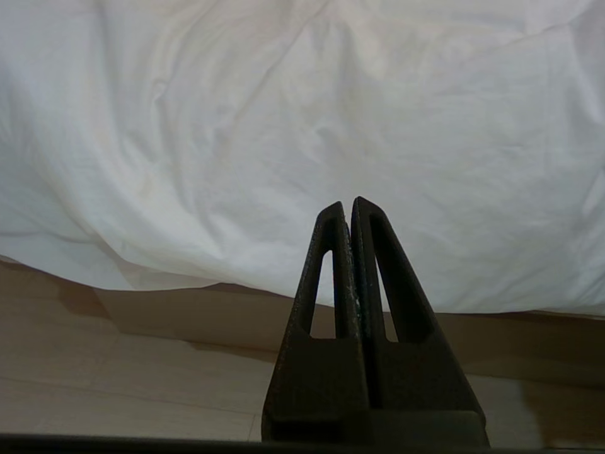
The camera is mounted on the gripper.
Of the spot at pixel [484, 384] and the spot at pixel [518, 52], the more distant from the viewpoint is the spot at pixel [484, 384].
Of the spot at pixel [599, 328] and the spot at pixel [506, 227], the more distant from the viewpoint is the spot at pixel [599, 328].
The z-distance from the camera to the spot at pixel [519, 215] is 35.3 cm.
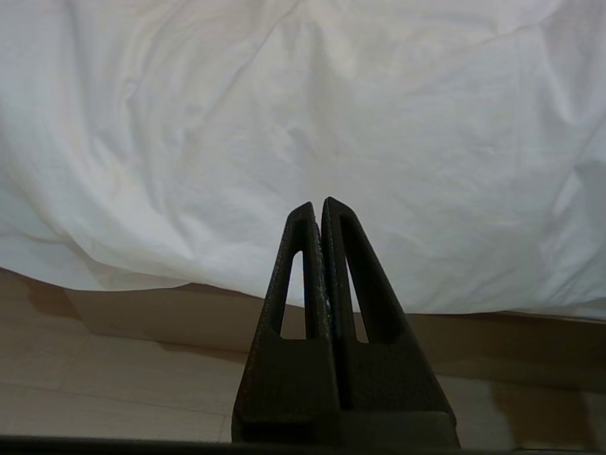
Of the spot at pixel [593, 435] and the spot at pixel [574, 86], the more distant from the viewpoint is the spot at pixel [593, 435].
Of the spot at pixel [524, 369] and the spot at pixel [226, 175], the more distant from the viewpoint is the spot at pixel [524, 369].
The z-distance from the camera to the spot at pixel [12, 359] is 78.9 cm.
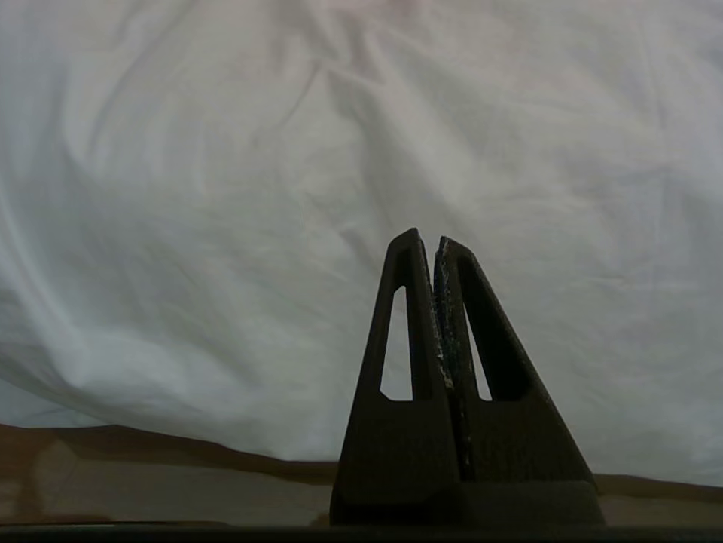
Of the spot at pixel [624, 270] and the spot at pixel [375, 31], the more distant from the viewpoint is the spot at pixel [375, 31].
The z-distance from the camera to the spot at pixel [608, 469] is 31.9 cm.
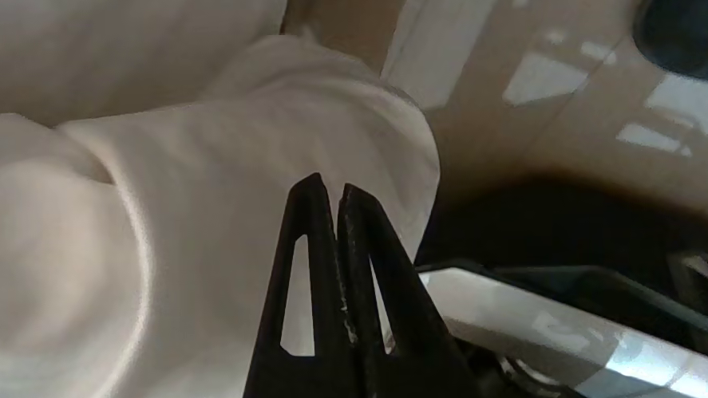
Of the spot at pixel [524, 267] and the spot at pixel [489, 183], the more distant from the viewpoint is the spot at pixel [489, 183].
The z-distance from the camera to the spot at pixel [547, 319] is 55.3 cm.
